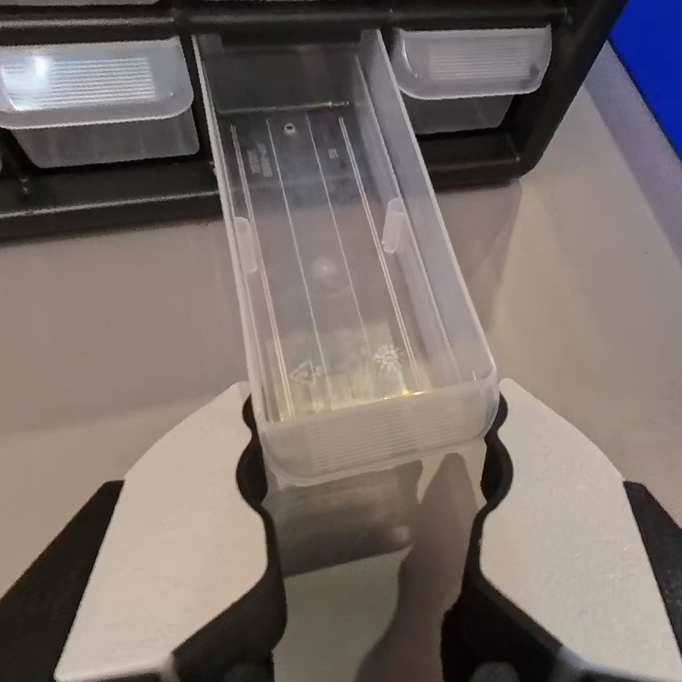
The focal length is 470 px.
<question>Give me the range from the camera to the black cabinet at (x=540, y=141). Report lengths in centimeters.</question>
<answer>19.7 cm</answer>
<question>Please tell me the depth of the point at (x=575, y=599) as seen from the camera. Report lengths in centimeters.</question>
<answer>6.0 cm</answer>
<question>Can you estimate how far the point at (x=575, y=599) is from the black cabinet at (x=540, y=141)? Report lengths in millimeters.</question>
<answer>183 mm</answer>
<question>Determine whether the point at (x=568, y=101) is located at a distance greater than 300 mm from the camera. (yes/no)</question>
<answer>No</answer>
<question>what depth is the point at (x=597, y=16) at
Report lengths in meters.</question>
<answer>0.159 m</answer>
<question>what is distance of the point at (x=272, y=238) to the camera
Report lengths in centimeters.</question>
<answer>17.2 cm</answer>
